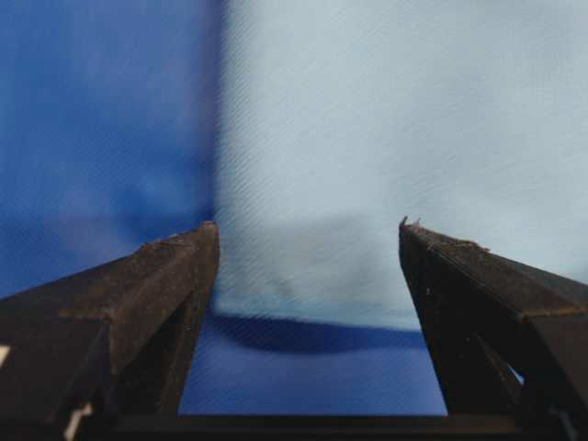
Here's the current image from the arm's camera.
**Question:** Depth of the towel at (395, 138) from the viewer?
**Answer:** 18.6 centimeters

